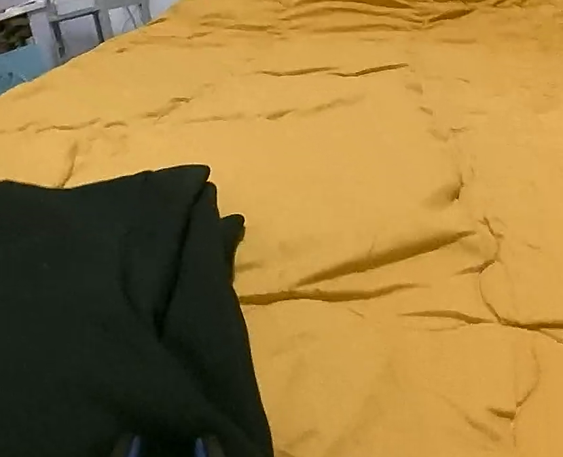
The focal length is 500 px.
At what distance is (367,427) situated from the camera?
0.181m

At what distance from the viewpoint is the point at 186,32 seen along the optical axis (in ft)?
4.289

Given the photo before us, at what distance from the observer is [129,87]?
819 millimetres

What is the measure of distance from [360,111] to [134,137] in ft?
0.869

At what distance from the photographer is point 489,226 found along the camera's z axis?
0.338 m

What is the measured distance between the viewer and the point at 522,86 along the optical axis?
764 mm

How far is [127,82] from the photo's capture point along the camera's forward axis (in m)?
0.855

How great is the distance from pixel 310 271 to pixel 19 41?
195.5 cm

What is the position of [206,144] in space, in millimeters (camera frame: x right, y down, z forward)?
(-73, -86, 511)

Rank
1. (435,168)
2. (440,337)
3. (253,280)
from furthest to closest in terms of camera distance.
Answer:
(435,168) → (253,280) → (440,337)

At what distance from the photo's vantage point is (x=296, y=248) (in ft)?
1.023

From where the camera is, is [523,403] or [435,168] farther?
[435,168]

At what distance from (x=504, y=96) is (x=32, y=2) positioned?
175.1cm

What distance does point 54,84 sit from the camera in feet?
2.927

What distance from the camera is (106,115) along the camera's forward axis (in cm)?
67.5

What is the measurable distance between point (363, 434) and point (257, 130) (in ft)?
1.362

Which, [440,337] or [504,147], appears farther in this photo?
[504,147]

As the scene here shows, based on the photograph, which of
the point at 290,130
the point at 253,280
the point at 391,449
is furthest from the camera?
the point at 290,130

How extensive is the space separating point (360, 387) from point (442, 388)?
0.035 meters

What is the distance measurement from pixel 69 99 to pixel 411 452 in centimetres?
79.0

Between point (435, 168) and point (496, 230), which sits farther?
point (435, 168)

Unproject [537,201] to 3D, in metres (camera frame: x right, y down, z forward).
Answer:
(0.207, -0.031, 0.374)

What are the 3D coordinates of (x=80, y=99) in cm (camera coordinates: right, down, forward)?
(-31.4, -22.2, 76.9)
